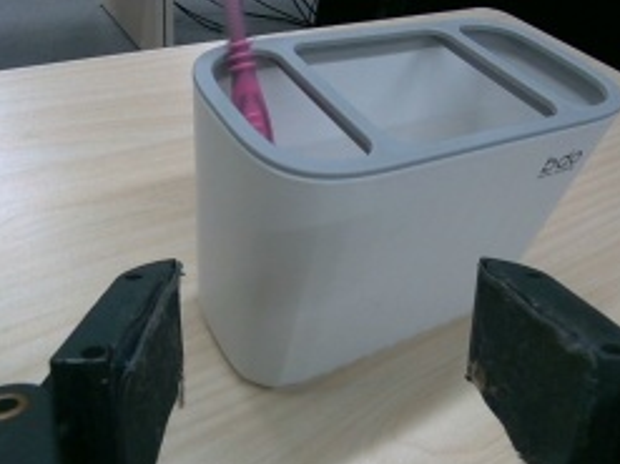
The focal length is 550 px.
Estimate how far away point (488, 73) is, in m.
0.21
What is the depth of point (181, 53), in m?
0.42
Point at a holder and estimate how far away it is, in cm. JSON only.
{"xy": [382, 221], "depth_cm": 16.8}
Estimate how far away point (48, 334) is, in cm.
22.8
